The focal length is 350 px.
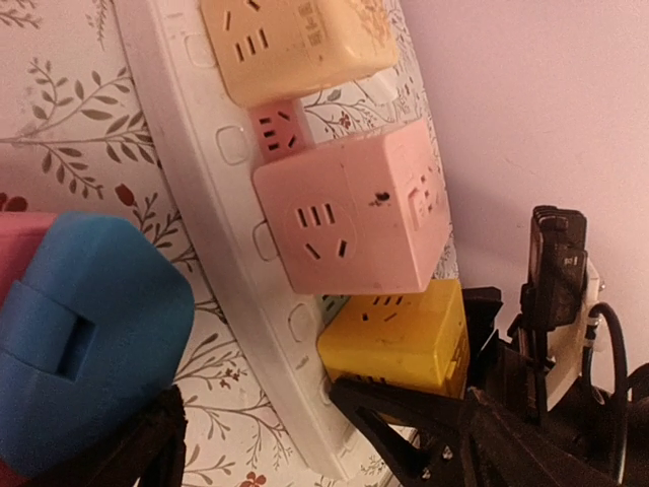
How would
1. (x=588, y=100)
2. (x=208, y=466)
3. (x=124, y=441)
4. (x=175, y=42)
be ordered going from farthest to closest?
(x=588, y=100) > (x=208, y=466) > (x=175, y=42) > (x=124, y=441)

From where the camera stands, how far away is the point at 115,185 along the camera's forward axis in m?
0.117

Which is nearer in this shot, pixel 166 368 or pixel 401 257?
pixel 166 368

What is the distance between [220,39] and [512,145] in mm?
523

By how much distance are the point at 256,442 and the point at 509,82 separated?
0.589 metres

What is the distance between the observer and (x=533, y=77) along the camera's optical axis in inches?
17.60

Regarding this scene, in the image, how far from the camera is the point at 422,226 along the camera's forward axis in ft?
0.417

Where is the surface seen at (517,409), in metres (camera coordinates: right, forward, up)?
(0.089, 0.127, -0.077)

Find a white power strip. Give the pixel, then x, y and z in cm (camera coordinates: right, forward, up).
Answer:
[193, 193], at (-4.9, 12.6, 1.7)

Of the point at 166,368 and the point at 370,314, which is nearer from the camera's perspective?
the point at 166,368

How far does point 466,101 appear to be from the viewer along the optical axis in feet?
1.691

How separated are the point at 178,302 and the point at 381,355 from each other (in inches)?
3.66

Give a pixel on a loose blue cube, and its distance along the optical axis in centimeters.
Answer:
(81,335), 5.8 centimeters

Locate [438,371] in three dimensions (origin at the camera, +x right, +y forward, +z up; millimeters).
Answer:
(50, 136, -57)

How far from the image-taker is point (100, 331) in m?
0.061

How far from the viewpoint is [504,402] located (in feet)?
0.432

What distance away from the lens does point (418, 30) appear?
0.528 metres

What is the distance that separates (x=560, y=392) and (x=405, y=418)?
8.8cm

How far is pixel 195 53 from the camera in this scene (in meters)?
0.113
